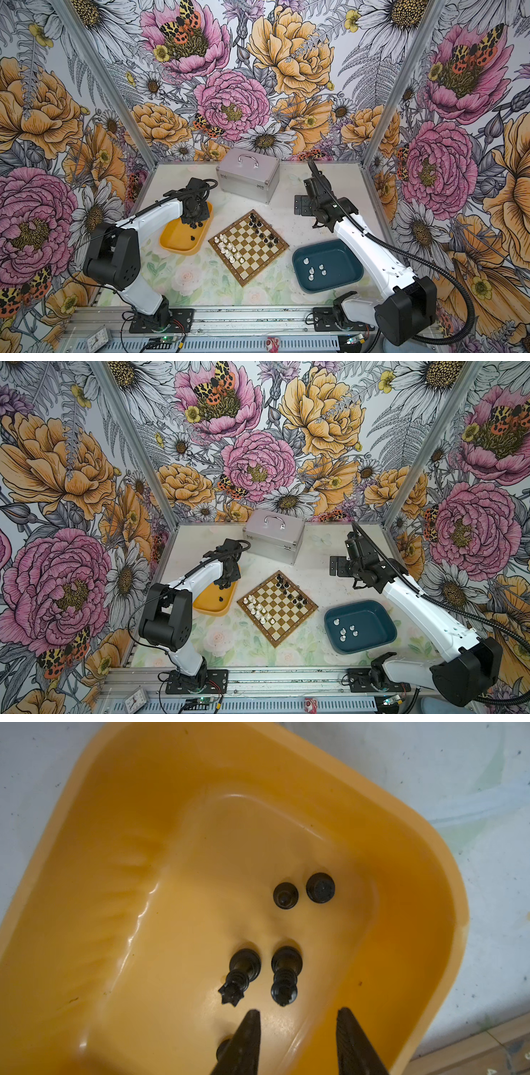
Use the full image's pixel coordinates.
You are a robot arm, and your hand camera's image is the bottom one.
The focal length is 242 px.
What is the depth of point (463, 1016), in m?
0.160
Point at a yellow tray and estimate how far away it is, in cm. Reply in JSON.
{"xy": [113, 829], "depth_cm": 11.5}
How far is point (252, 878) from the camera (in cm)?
15.3
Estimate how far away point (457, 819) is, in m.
0.153
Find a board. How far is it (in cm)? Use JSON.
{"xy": [522, 1037], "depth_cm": 14.5}
